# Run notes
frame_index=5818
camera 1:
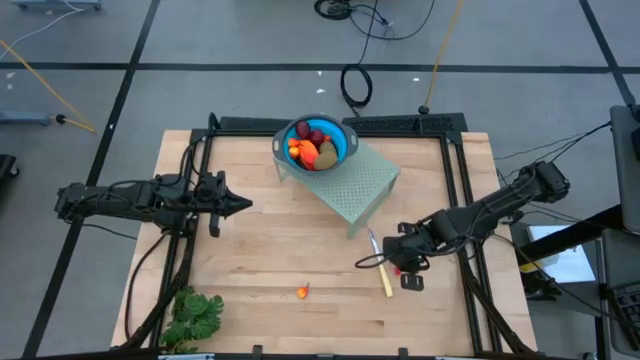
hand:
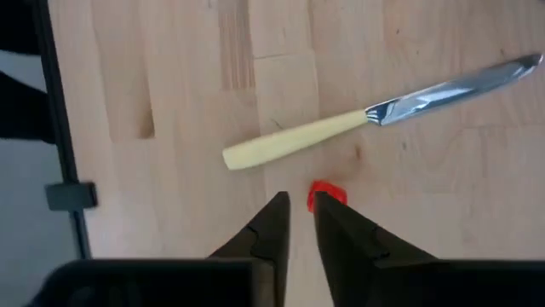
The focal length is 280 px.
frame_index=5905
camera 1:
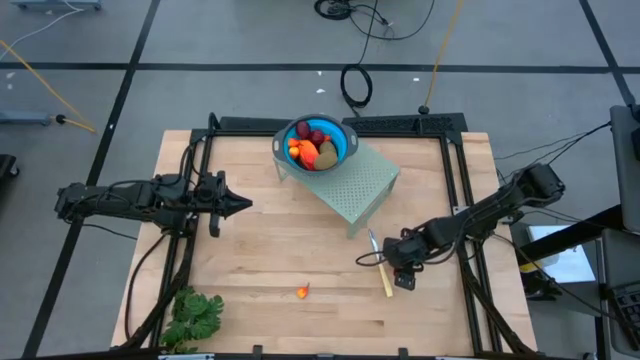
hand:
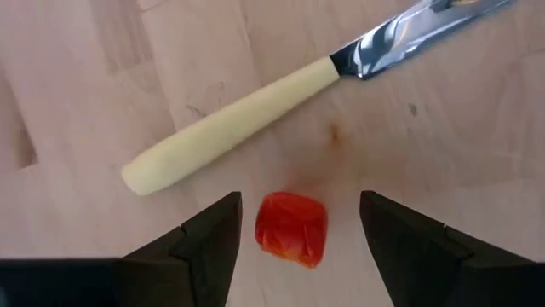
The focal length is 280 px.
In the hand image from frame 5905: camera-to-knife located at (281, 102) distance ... 11.2 cm
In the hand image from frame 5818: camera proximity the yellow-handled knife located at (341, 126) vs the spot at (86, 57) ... the yellow-handled knife located at (341, 126)
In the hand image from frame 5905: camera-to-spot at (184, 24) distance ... 12.3 cm
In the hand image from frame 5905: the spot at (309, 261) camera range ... 10.6 cm
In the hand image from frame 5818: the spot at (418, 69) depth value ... 18.5 cm
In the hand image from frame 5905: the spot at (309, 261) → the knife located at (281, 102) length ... 6.3 cm
